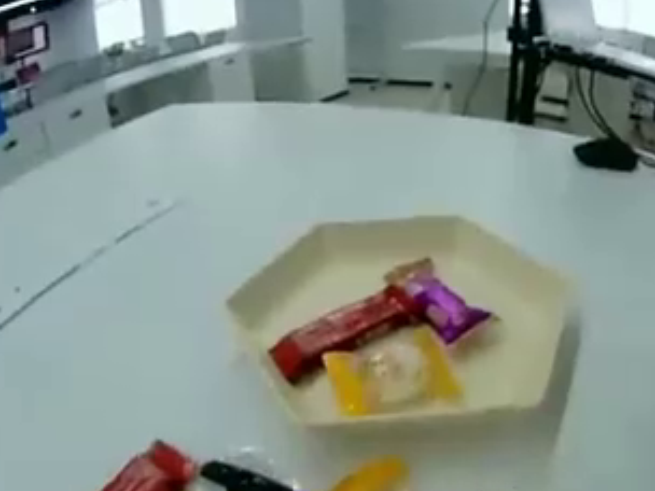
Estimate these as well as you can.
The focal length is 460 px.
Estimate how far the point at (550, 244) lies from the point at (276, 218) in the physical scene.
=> Looks like 0.261 m.
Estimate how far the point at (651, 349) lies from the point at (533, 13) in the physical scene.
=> Looks like 0.807 m.
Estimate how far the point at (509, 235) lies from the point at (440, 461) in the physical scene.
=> Looks like 0.240 m.
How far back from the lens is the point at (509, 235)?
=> The depth is 0.380 m.
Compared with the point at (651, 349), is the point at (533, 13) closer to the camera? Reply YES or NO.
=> NO.
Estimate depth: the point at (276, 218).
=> Approximately 0.453 m.
